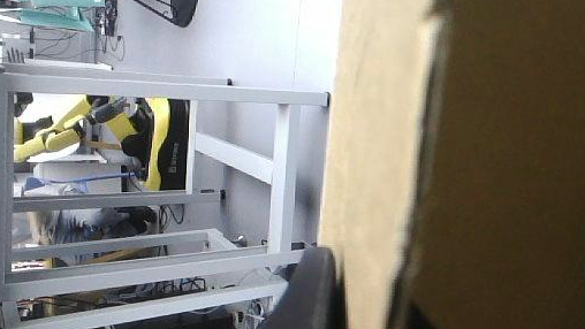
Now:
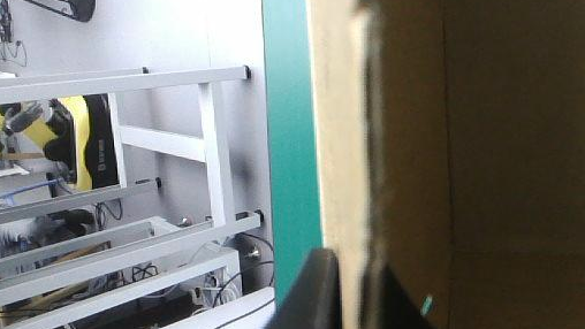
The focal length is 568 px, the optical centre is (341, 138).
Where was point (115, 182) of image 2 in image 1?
[182, 187]
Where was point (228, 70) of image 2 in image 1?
[309, 95]
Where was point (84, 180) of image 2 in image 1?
[154, 179]
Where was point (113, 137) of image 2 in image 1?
[188, 142]
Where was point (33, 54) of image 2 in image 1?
[130, 51]
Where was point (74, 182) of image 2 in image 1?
[144, 179]
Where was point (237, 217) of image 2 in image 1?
[293, 247]
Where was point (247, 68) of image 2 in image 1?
[328, 95]
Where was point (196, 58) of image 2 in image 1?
[280, 77]
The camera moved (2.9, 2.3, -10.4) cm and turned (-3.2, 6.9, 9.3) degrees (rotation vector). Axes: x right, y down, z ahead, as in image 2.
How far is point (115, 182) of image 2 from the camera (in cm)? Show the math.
Same point in image 1: (182, 187)
Lens distortion: small
Corrected for the turn = (182, 187) rotated by (3.2, -6.9, -9.3) degrees = (114, 188)
Disparity in y = 188 - 182 = 6 px, too small to triangulate
Depth by eye: about 309.0 cm
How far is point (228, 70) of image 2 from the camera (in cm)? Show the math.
Same point in image 1: (309, 95)
Lens distortion: small
Corrected for the turn = (309, 95) rotated by (3.2, -6.9, -9.3) degrees = (230, 74)
Disparity in y = 74 - 70 = 4 px, too small to triangulate
Depth by eye: about 200.9 cm
